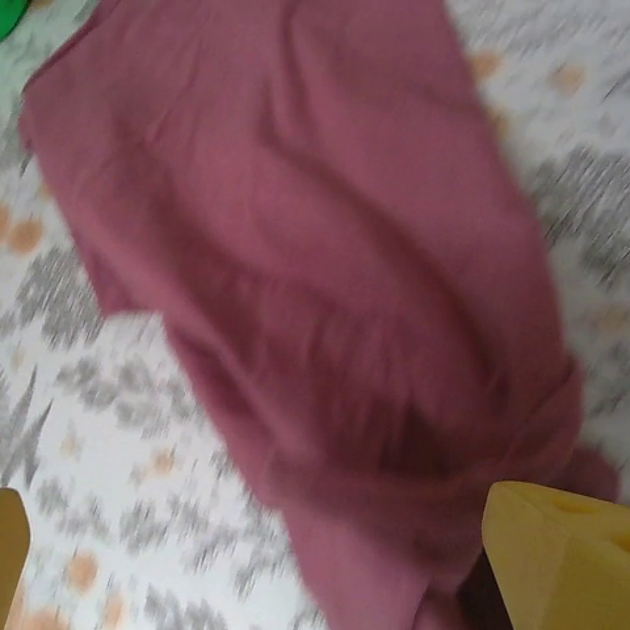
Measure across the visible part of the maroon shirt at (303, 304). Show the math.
Real size ~ 18.4 cm
Opposite edges: (182, 361), (527, 202)
Size in pixels = sqrt((527 - 182)**2 + (361 - 202)**2) = 380 px
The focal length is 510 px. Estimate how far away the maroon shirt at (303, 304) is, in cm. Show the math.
Distance from the camera = focal length * real size / size in pixels = 510 * 18.4 / 380 = 24.7 cm
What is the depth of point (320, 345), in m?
0.248
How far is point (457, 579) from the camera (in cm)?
17.8
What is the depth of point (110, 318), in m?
0.309
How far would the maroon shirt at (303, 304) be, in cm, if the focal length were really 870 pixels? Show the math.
Distance from the camera = focal length * real size / size in pixels = 870 * 18.4 / 380 = 42.1 cm
